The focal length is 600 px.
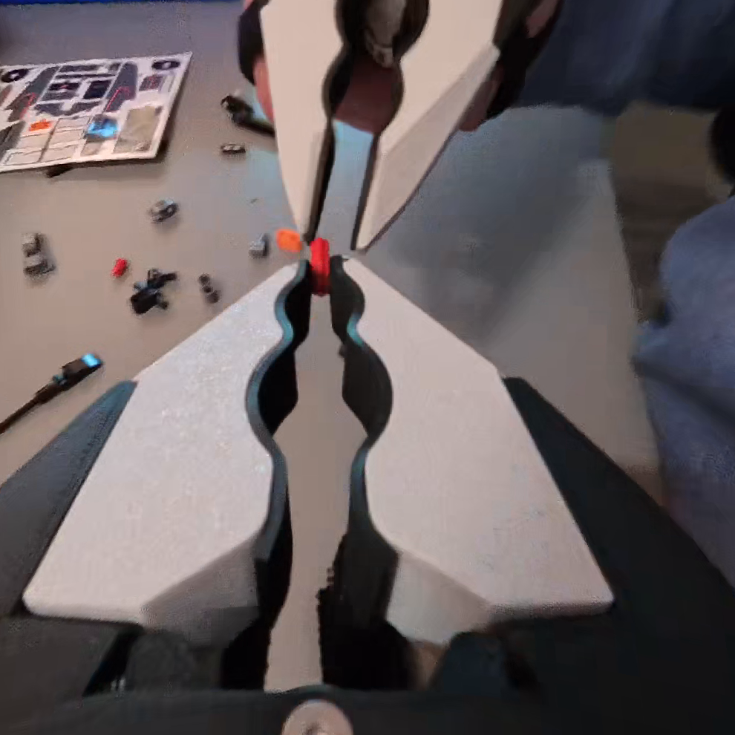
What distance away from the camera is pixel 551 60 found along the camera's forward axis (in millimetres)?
279

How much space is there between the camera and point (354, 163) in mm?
371

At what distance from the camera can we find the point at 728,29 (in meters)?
0.292

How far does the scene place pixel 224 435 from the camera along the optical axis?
8.4cm

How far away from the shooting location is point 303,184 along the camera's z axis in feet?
0.489

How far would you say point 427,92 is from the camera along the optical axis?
151 mm

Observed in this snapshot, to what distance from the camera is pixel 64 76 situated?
0.434 metres

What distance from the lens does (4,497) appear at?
0.240ft
